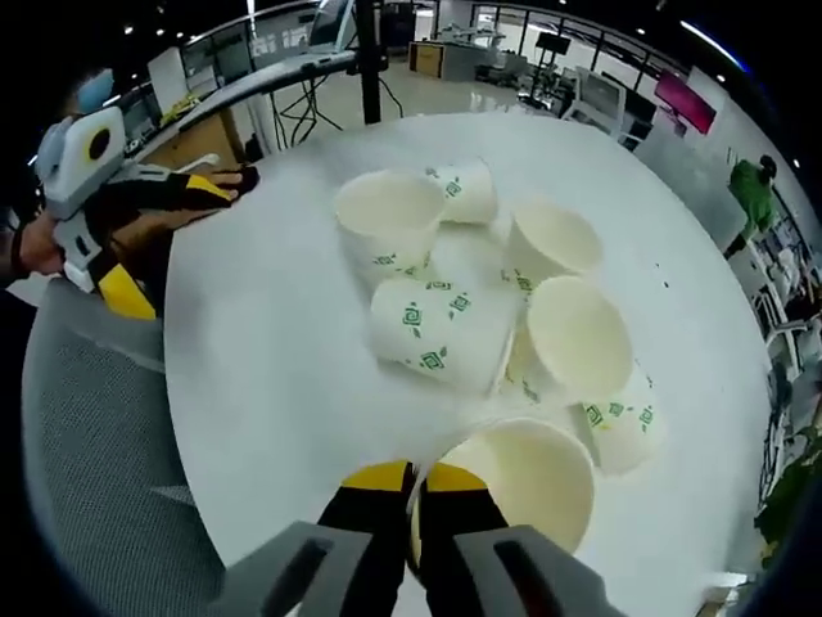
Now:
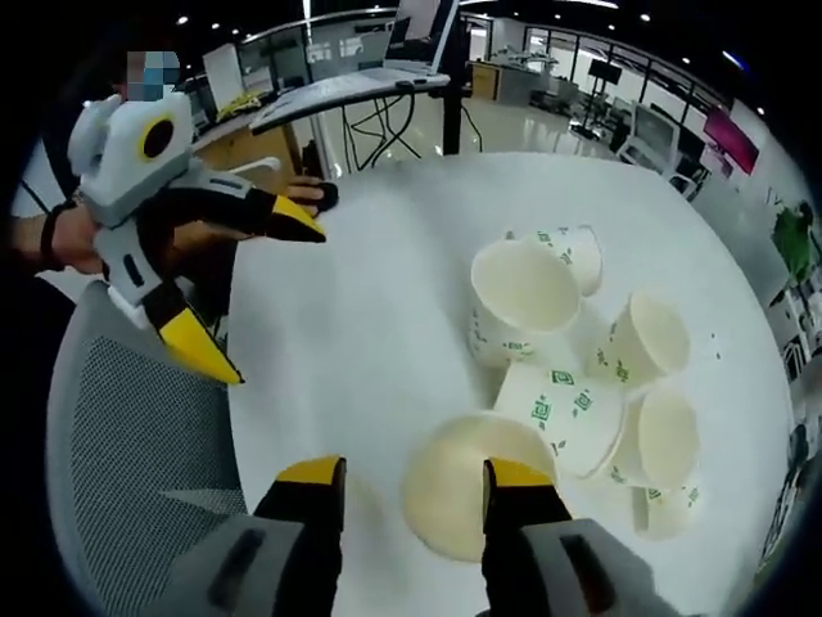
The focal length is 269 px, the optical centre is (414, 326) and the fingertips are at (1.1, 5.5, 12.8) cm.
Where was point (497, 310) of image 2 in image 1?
[358, 228]
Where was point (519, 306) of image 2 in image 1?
[381, 222]
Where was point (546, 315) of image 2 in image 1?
[405, 223]
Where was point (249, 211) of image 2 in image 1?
[169, 191]
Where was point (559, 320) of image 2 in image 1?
[418, 224]
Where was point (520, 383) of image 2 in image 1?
[389, 293]
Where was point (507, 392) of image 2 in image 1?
[376, 303]
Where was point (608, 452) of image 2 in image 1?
[502, 356]
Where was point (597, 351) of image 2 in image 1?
[500, 270]
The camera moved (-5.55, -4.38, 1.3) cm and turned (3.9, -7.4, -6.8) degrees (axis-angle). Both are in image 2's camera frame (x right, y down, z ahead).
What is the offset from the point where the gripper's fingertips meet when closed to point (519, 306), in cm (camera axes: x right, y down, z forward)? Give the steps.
Same point in image 1: (381, 222)
Lens distortion: too large to triangulate
Estimated depth ≈ 15.3 cm
Right of the camera ≈ 6.4 cm
Down from the camera ≈ -1.2 cm
Offset = (right, down, depth) - fingertips = (6.4, -1.2, 15.3) - (1.1, 5.5, 12.8) = (5.3, -6.7, 2.5) cm
Between the fingers? no
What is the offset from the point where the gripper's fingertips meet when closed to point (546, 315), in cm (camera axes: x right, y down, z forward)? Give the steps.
Same point in image 1: (405, 223)
Lens distortion: too large to triangulate
Estimated depth ≈ 14.9 cm
Right of the camera ≈ 8.0 cm
Down from the camera ≈ -0.6 cm
Offset = (right, down, depth) - fingertips = (8.0, -0.6, 14.9) - (1.1, 5.5, 12.8) = (6.9, -6.1, 2.1) cm
Between the fingers? no
